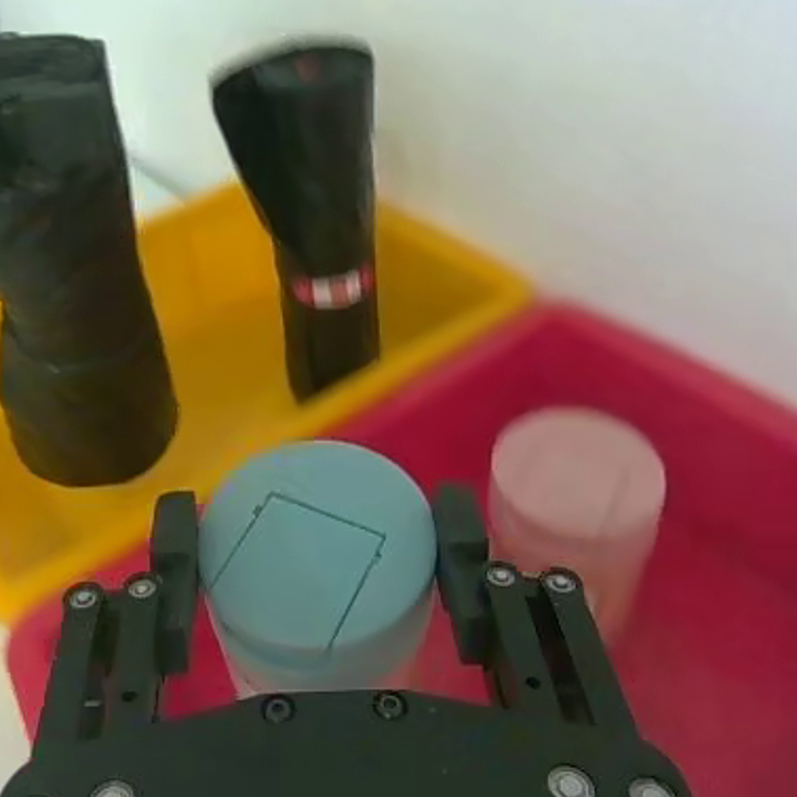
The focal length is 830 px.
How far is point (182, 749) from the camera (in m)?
0.098
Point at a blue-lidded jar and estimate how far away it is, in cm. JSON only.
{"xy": [315, 555], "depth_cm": 15.1}
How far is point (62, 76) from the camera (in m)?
0.208
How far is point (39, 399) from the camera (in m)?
0.274
